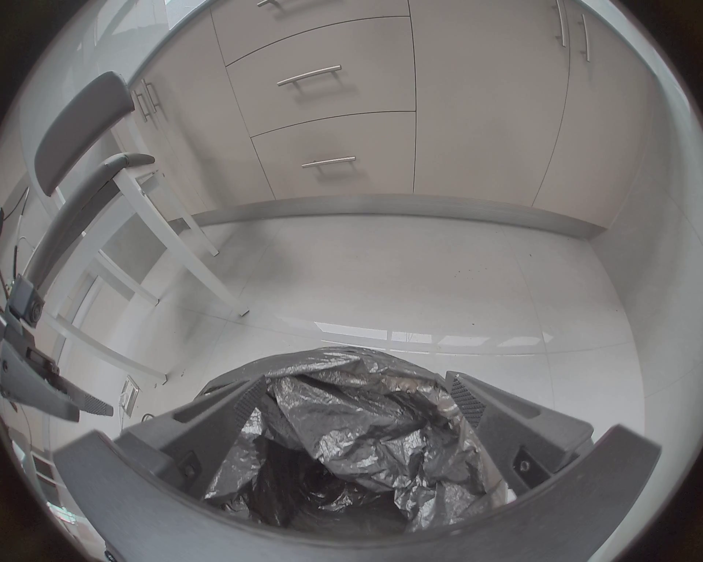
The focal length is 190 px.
Which is farther away in this picture, the spot at pixel [506, 182] or the spot at pixel [189, 252]? spot at pixel [506, 182]
Need depth of the spot at pixel [450, 155] from the camera. In centimetres, please. 38.9
What is the true 3D distance from the spot at pixel [450, 155] to the spot at pixel [189, 252]? In centimetres, please. 62.2
From this vantage point, how far off is the spot at pixel [487, 296]? In centimetres, please. 40.0
From this vantage point, how far off is the spot at pixel [283, 152]? In centimetres, please. 46.4
Checking: how far is the spot at pixel [196, 365] from my camera right now? In centimetres, please. 38.7
I'd like the distance from the camera to the spot at pixel [420, 358]. In centimetres, please. 34.7
I need the actual distance from the spot at pixel [196, 365] to the spot at pixel [487, 296], not the on-screen one. In centimetres, please. 76.5
